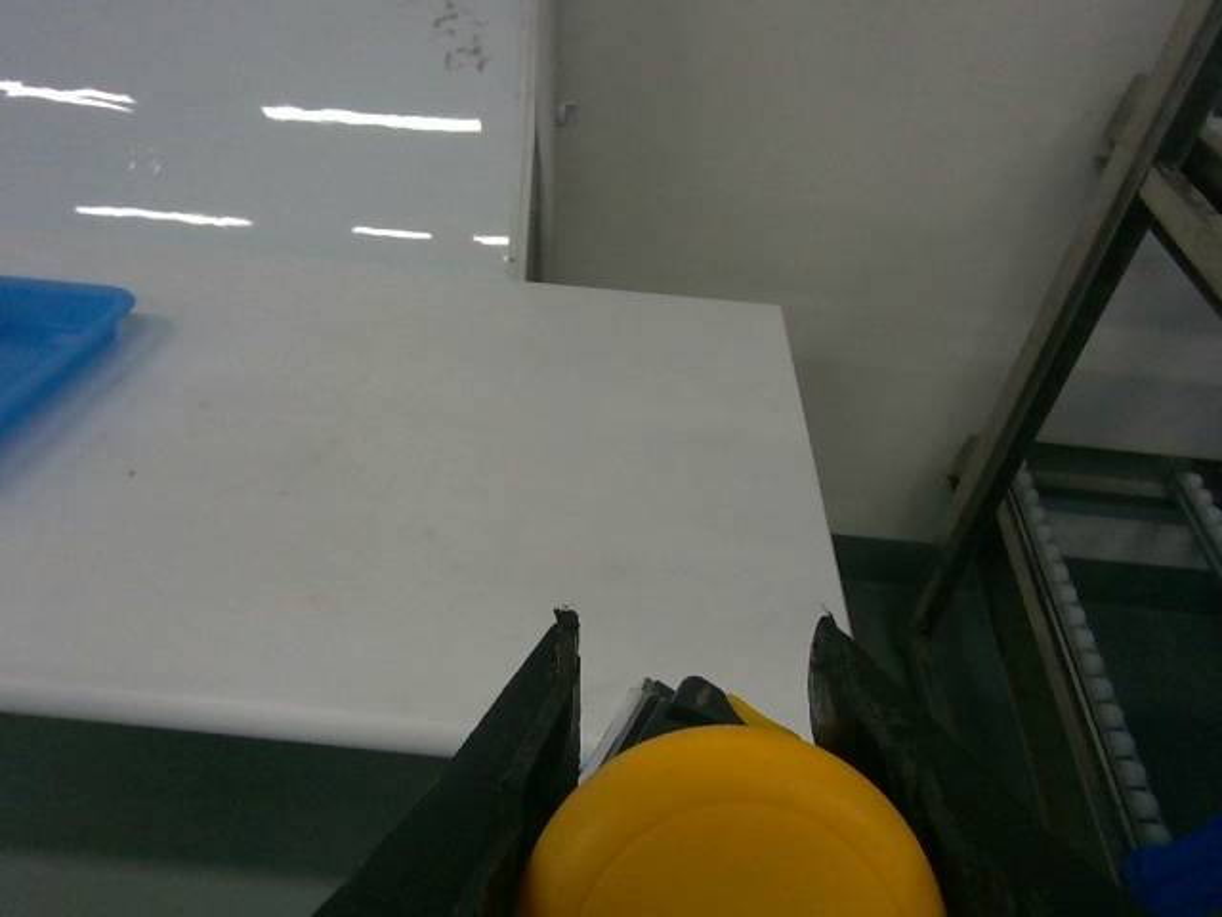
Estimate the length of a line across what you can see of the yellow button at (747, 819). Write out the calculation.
Actual span ≈ 3.1 cm
Edges: (554, 819), (902, 819)
Span in the image = 902 - 554 = 348 px
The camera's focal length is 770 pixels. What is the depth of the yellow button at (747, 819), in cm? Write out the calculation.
Distance = focal length * actual span / span in the image = 770 * 3.1 / 348 = 6.9 cm
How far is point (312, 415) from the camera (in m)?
0.55
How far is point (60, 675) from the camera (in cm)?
38.4
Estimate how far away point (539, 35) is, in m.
0.70
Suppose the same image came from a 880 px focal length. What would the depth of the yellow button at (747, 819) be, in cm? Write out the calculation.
Distance = focal length * actual span / span in the image = 880 * 3.1 / 348 = 7.8 cm
